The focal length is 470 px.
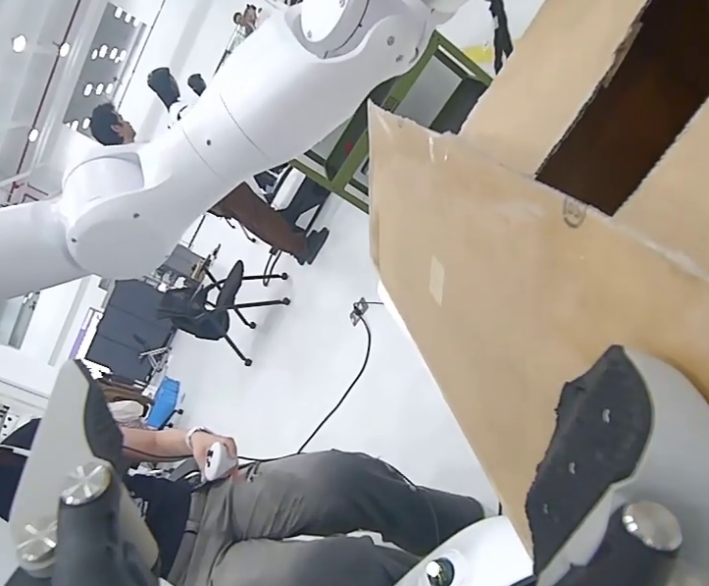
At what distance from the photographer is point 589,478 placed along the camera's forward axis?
0.078 meters

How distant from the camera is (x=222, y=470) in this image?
3.244ft

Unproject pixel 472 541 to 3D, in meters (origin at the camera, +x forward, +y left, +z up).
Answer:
(0.647, -0.167, -0.361)

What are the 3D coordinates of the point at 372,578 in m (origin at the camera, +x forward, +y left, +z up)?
(0.787, -0.027, -0.513)

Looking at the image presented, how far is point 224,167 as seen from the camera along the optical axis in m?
0.445

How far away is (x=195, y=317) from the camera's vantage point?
3.385 meters

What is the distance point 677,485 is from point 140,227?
18.39 inches

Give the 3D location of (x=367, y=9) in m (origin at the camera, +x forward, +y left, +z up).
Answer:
(0.384, -0.008, 0.222)

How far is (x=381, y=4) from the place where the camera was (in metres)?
0.378

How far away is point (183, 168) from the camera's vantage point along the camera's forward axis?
43.9 cm

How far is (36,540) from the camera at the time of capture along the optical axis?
0.073m

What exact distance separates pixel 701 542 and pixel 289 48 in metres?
0.423

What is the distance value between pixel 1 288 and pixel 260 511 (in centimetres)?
69.2

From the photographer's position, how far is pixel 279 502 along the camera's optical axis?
0.931 meters

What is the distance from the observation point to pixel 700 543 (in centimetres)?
6.8

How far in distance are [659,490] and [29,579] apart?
10.5 cm

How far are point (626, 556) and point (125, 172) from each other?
0.491 metres

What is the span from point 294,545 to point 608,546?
93.6cm
